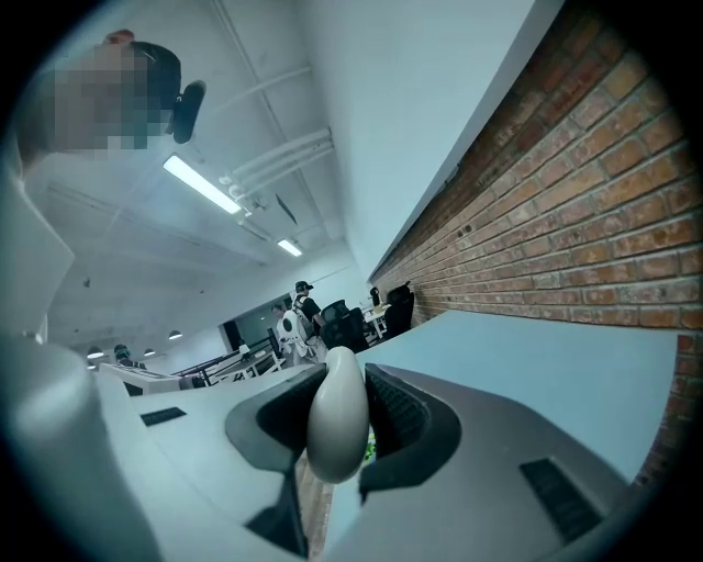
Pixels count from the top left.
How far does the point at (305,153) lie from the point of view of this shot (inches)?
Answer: 60.6 inches
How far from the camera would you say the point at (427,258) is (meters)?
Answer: 1.168 meters
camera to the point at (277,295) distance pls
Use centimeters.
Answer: 472.4 centimeters
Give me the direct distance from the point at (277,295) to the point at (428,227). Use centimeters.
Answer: 461.9 centimeters
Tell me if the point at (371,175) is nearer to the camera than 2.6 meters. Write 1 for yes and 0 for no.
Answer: 1
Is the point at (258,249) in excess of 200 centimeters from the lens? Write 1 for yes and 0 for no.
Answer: 1
